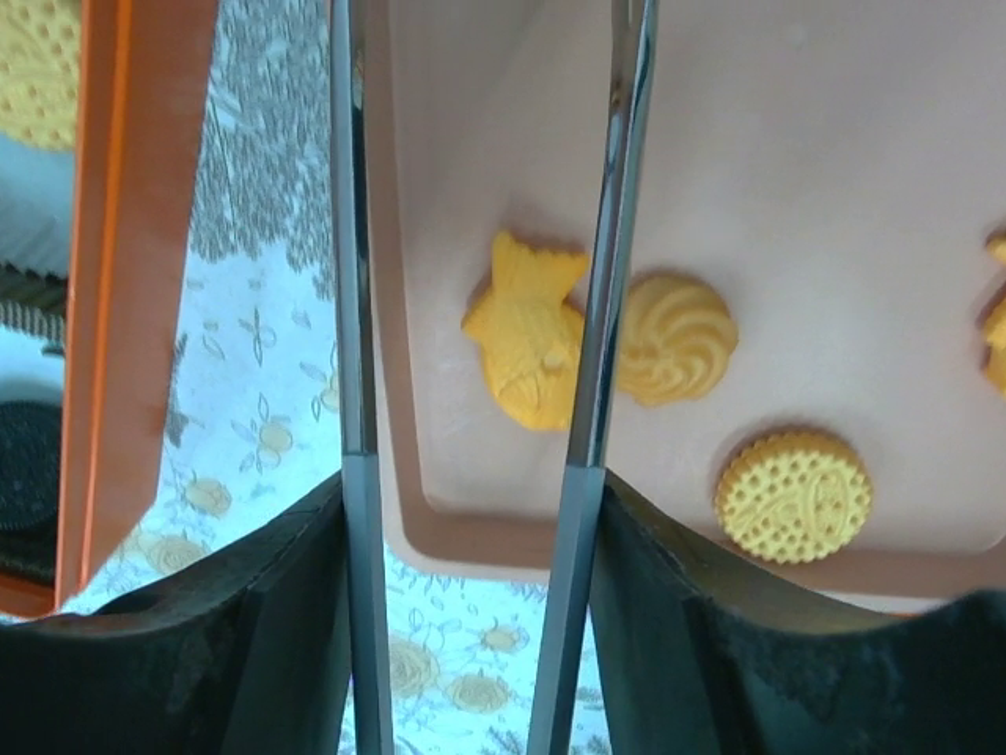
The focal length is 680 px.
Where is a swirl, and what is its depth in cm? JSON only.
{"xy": [678, 334], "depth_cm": 19.6}
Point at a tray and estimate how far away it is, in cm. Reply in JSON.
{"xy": [871, 129], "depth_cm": 17.9}
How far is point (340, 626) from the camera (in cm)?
11.2
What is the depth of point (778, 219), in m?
0.19
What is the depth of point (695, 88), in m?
0.18
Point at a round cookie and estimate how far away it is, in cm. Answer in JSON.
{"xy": [793, 502], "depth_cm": 21.9}
